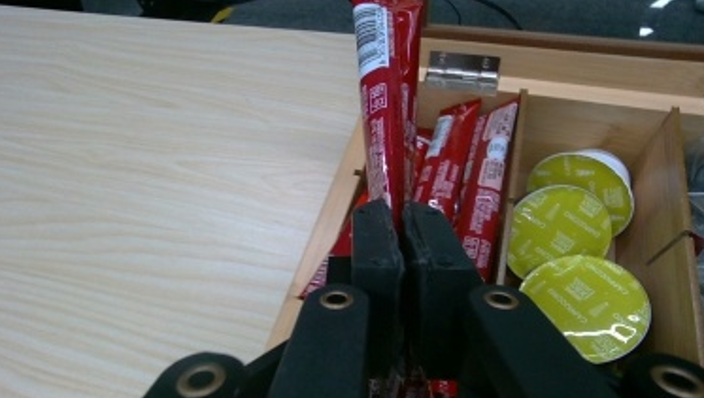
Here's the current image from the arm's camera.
how far away is pixel (531, 240) from the camera in this shot
Round it. Tell me briefly.
About 20 cm from the camera.
how far away is pixel (61, 317) from the camera in this shot
Round it. Tell me briefly.
About 26 cm from the camera.
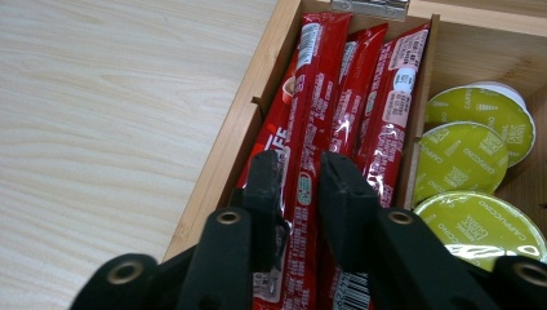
how far away is pixel (294, 185) from the camera in this shot
Round it. Tell me briefly.
About 10 cm from the camera.
how far away is pixel (387, 26) from the camera in this shot
Round it. Tell me briefly.
About 15 cm from the camera.
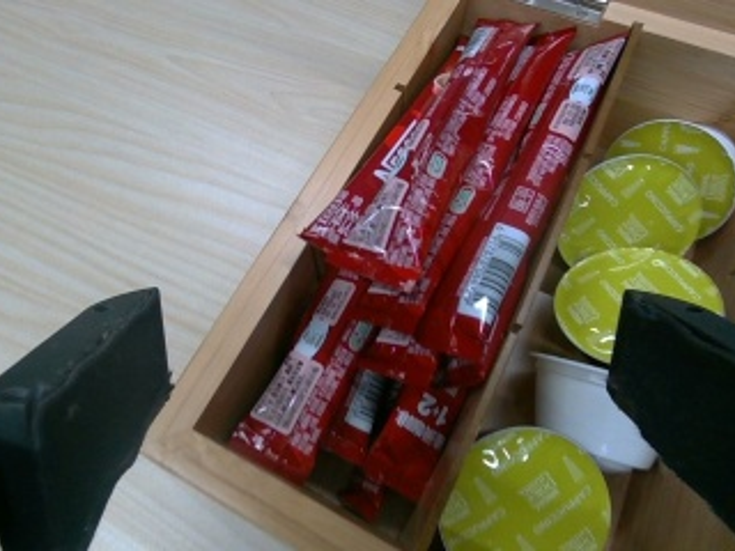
how far away is pixel (106, 361) from the camera in this shot
Round it. Tell me briefly.
About 7 cm from the camera.
how far away is pixel (285, 127) from the camera in this shot
Round it. Tell me briefly.
About 27 cm from the camera.
